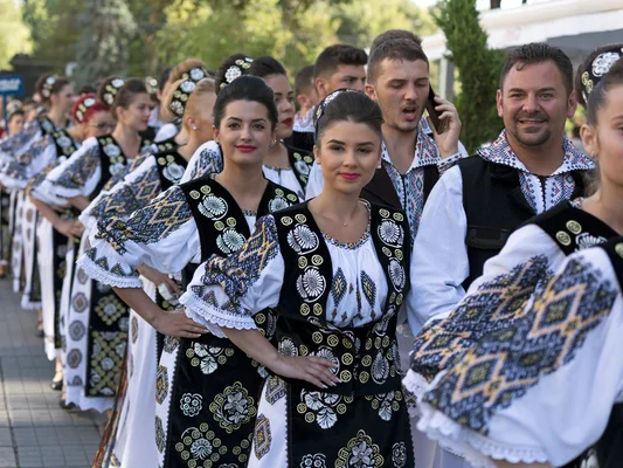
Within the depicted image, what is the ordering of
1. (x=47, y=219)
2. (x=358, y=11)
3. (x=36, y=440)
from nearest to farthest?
(x=36, y=440), (x=47, y=219), (x=358, y=11)

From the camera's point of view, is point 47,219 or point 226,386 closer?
point 226,386

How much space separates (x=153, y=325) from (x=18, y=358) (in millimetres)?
5881

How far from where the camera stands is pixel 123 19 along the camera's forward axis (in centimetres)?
4285

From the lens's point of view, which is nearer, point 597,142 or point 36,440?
point 597,142

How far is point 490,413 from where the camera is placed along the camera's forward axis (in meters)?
2.49

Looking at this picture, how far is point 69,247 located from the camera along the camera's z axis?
936cm

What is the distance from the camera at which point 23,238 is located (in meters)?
12.5

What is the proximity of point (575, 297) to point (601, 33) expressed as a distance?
554 cm

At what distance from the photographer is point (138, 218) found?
4994 mm

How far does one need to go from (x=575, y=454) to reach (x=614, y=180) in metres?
0.61

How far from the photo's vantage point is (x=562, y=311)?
8.25 ft

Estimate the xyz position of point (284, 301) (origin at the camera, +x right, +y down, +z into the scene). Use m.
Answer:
(-0.08, 0.21, 4.00)

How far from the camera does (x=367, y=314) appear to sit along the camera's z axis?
13.0 feet

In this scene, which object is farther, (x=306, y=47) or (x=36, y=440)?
(x=306, y=47)

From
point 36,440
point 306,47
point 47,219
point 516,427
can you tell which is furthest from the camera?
point 306,47

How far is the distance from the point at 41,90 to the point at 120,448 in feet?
25.2

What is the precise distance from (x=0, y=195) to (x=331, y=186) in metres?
12.9

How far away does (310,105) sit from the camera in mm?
8852

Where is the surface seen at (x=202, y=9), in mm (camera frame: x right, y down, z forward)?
(-3018, -6214, 35097)

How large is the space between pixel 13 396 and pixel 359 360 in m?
5.62

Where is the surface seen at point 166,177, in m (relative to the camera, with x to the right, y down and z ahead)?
(-0.71, -0.28, 6.23)

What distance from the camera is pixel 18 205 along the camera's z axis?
14367 millimetres
